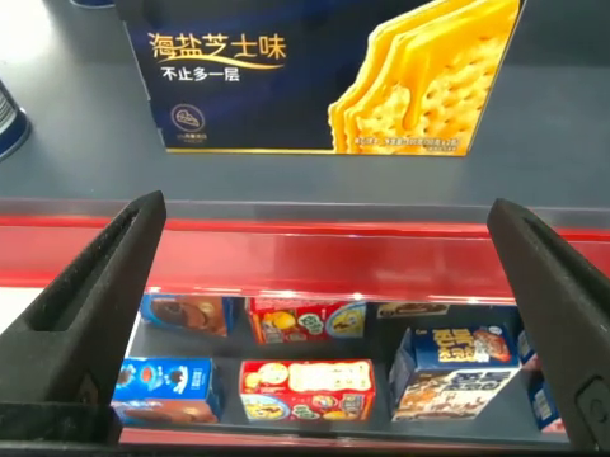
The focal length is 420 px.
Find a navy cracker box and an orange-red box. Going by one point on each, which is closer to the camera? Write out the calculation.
Navy cracker box: at (298, 76), depth ≈ 17.5 cm
Orange-red box: at (291, 389), depth ≈ 42.9 cm
Comparison: 17.5 < 42.9
Closer: navy cracker box
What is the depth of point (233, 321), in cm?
55.4
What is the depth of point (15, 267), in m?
0.20
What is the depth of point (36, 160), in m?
0.21
